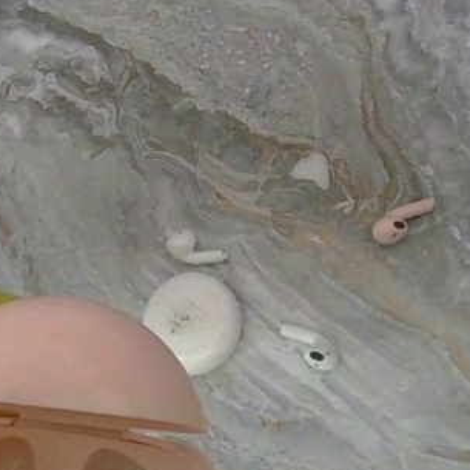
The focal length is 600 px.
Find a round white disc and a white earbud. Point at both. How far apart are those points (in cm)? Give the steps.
Round white disc: pixel (193, 319), depth ~ 28.6 cm
White earbud: pixel (187, 251), depth ~ 31.5 cm
Difference in the image plane ~ 3.1 cm
Depth difference = 31.5 - 28.6 = 2.9 cm
Distance = sqrt(difference in the image plane**2 + depth difference**2) = sqrt(3.1**2 + 2.9**2) = 4.2 cm
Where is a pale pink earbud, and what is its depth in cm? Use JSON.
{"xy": [401, 222], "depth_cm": 27.8}
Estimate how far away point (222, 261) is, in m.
0.312
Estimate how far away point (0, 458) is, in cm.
9.0
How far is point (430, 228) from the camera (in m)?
0.284
